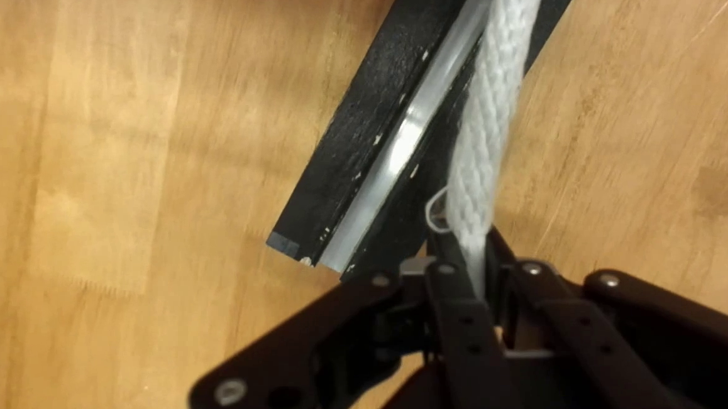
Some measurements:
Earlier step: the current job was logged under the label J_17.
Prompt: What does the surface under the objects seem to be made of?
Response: It seems to be made of wood.

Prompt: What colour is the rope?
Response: The rope is white.

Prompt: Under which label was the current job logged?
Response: The current job was logged under the label J_17.

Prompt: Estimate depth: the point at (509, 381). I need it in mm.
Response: 76 mm.

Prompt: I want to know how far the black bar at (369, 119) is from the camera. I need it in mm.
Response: 217 mm.

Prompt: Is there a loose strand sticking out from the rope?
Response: Yes, a small loop.

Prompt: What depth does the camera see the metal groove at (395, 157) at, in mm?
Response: 219 mm.

